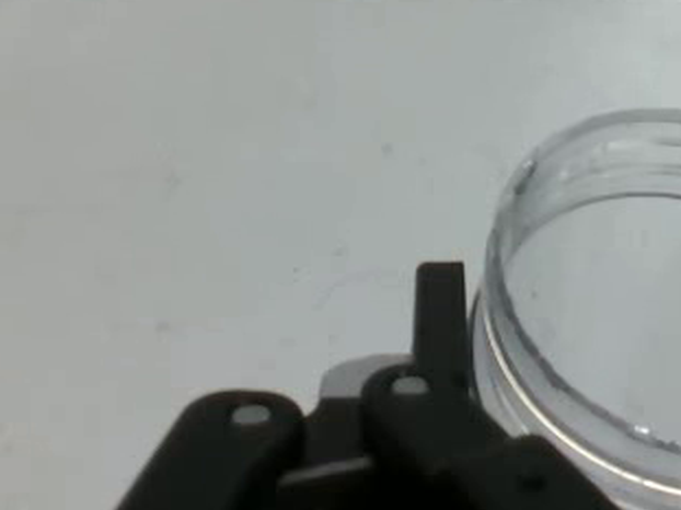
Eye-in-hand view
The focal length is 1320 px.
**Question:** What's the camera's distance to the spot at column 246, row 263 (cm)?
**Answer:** 54.2 cm

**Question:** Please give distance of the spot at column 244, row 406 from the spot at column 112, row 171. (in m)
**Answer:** 0.444 m

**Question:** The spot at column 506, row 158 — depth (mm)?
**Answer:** 580 mm

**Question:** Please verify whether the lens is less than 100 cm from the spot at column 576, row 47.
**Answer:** yes

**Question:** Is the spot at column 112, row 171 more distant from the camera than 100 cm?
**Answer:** no

